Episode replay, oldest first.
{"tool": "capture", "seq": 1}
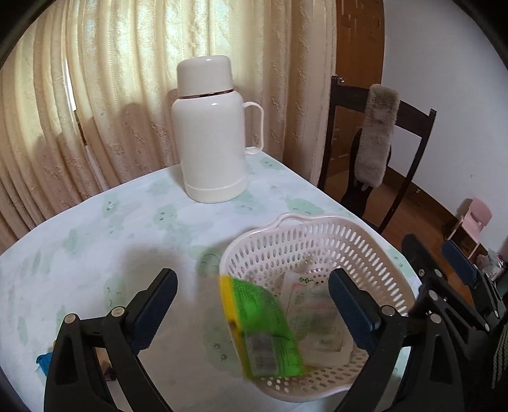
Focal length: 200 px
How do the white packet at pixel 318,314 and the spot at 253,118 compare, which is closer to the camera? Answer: The white packet at pixel 318,314, by the look of it.
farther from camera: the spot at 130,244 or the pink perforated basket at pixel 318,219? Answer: The spot at 130,244, I'd say.
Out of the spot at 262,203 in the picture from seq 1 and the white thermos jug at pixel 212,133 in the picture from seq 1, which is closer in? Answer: That's the white thermos jug at pixel 212,133 in the picture from seq 1.
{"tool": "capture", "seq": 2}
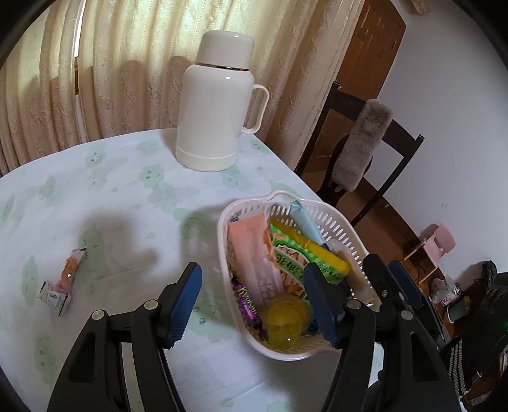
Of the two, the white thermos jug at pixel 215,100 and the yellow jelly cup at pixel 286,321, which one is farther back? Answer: The white thermos jug, it's more distant.
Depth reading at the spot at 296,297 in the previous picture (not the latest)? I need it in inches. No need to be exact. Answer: Depth: 7 inches.
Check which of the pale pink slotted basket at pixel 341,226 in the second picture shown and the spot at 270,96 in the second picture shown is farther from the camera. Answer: The spot at 270,96 in the second picture shown, I'd say.
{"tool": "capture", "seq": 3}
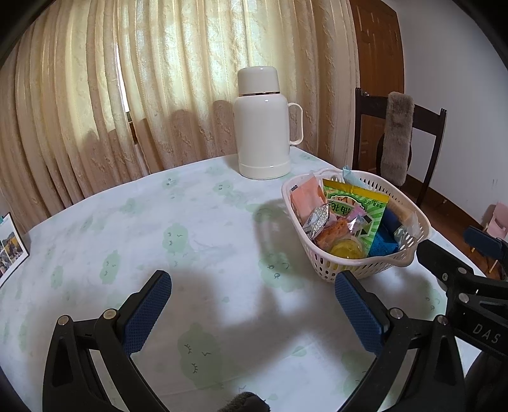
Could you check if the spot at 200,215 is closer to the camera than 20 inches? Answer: Yep
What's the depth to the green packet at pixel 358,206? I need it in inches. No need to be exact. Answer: I'd estimate 7 inches.
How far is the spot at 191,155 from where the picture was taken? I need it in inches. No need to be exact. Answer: About 36 inches.
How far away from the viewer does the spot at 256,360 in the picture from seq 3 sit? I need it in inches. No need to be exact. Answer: Estimated at 6 inches.
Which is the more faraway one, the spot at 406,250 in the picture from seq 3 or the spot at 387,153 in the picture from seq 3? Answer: Farther: the spot at 387,153 in the picture from seq 3
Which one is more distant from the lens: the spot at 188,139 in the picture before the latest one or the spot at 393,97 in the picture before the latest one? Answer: It would be the spot at 393,97 in the picture before the latest one.
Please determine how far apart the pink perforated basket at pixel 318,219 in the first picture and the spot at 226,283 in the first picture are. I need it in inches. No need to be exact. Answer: Approximately 5 inches.
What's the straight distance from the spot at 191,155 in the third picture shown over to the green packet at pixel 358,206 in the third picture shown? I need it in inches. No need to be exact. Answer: Around 35 inches.
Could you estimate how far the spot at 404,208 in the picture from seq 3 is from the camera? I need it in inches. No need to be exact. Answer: It's roughly 7 inches from the lens.
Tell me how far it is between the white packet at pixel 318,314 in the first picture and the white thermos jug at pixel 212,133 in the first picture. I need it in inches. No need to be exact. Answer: 11 inches or so.
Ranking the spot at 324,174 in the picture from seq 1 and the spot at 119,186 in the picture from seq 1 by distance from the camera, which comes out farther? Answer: Looks like the spot at 324,174 in the picture from seq 1.
